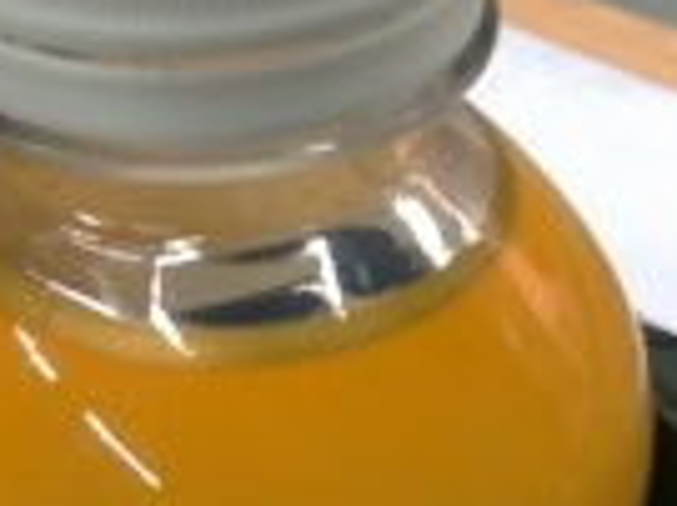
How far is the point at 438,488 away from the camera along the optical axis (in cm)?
6.6

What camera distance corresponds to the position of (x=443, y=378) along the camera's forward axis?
2.65 inches

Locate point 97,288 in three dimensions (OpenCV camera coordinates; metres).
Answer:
(-0.015, 0.002, 0.064)

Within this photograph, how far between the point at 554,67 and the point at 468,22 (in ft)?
1.528

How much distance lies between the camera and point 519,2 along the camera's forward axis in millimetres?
592

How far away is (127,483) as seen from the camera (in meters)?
0.062

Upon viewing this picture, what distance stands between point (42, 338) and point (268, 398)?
0.014m

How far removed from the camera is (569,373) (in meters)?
0.074

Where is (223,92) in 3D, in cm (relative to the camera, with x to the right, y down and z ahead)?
(-0.6, -0.8, 5.8)

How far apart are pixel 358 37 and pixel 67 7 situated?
0.60 inches

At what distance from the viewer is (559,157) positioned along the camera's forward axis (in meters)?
0.456

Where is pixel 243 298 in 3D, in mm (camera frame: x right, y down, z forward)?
(-6, 3, 64)

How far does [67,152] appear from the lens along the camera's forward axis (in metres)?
0.061

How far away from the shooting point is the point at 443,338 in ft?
0.223

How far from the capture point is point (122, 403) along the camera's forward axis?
0.063 m
